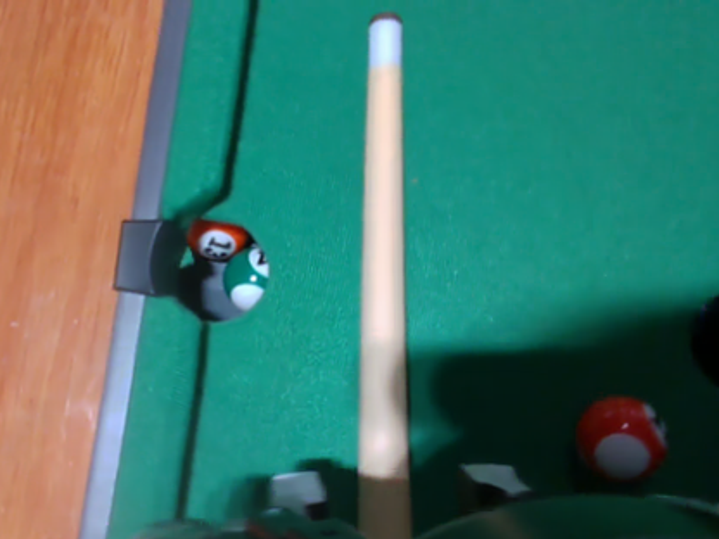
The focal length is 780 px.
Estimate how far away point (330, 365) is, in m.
0.257
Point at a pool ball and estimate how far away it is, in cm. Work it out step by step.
Pixel: (619, 437)
Opposite edges: (621, 398), (621, 479)
Size in pixels = 479 - 398 = 81 px
Physical size ≈ 2.4 cm
Distance = focal length · physical size / size in pixels = 780 · 2.4 / 81 = 23.1 cm
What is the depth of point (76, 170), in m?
0.326
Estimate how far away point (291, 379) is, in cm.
25.7
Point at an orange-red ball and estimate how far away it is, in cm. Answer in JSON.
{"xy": [215, 237], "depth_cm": 28.7}
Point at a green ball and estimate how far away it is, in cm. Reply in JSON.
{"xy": [242, 275], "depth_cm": 28.6}
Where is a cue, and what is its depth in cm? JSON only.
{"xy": [384, 259], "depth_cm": 25.6}
